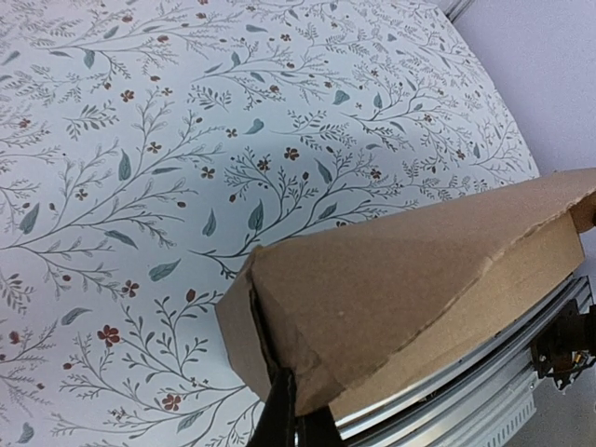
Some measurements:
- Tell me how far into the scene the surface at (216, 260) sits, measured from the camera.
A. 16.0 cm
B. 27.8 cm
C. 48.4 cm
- B. 27.8 cm
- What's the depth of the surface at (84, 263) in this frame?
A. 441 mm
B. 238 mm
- B. 238 mm
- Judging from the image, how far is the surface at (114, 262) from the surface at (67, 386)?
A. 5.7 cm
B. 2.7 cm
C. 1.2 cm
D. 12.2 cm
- D. 12.2 cm
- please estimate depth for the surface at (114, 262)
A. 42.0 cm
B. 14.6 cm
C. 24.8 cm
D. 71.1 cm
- C. 24.8 cm
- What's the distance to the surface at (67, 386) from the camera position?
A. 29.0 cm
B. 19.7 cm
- B. 19.7 cm
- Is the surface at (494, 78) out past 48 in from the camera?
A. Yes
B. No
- B. No
